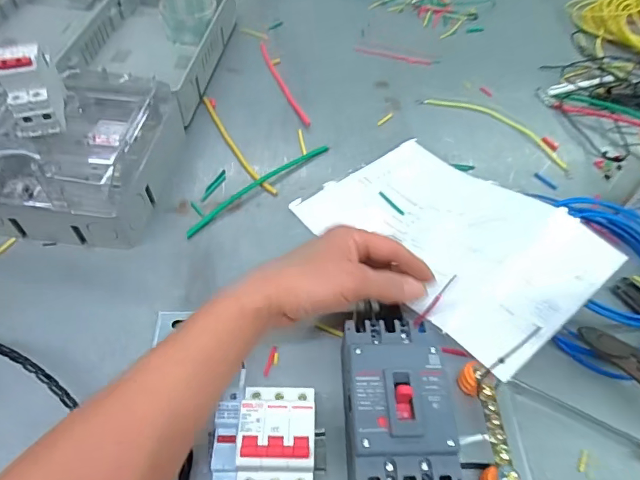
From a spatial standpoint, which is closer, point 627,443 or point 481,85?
point 627,443

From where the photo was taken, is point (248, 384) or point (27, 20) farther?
point (27, 20)

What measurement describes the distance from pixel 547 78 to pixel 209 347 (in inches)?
26.34

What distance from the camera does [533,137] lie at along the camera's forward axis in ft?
2.098

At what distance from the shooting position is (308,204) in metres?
0.547

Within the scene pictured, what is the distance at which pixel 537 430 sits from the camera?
0.400 m

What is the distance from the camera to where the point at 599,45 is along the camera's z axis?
756 millimetres

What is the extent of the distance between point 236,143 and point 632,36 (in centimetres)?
67.2

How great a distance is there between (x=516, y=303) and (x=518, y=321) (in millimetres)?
20

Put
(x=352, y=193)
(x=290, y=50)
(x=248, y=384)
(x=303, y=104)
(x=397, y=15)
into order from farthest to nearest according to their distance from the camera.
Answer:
(x=397, y=15), (x=290, y=50), (x=303, y=104), (x=352, y=193), (x=248, y=384)

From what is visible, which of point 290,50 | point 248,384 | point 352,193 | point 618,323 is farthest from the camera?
point 290,50

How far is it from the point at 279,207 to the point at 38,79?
0.891 feet

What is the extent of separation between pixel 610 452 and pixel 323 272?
0.303 meters

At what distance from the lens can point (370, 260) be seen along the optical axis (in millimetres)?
383

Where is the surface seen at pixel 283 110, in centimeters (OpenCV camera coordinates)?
(-5.1, -18.4, 64.6)

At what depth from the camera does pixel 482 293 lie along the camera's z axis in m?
0.444

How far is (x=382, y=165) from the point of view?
58.8 cm

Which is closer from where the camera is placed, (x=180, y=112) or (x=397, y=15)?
(x=180, y=112)

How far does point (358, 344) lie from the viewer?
0.367m

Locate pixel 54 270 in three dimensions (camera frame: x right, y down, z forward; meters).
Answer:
(-0.269, 0.031, 0.464)

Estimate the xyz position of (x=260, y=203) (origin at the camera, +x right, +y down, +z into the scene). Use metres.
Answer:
(-0.072, -0.044, 0.546)

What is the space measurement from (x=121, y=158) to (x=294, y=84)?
0.306m

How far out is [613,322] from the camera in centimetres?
44.5
